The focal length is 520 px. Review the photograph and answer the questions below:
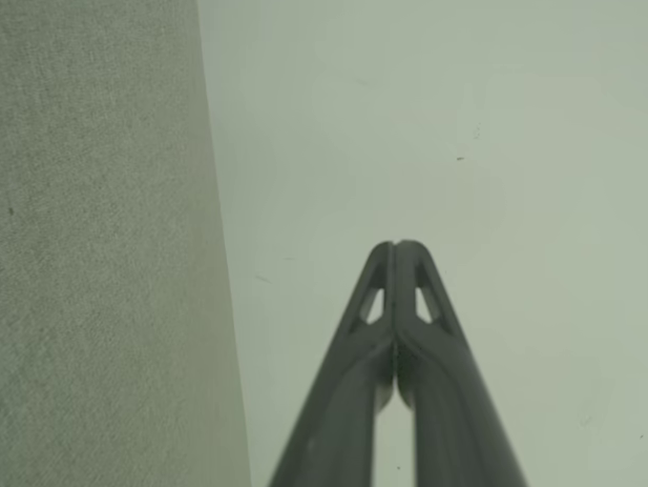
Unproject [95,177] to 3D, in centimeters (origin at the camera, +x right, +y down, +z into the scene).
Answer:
(-9.7, -2.9, 23.1)

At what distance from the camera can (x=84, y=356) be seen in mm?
237

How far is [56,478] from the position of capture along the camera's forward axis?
227 mm

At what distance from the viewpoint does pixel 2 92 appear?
174mm

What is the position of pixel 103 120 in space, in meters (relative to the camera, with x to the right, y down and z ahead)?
(-0.096, -0.054, 0.233)

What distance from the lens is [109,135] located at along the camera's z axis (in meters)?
0.239

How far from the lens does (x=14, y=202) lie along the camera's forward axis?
0.185m

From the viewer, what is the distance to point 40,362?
0.686ft

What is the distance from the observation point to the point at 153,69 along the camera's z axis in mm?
273

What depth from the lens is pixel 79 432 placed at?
240mm

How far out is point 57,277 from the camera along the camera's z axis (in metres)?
0.213
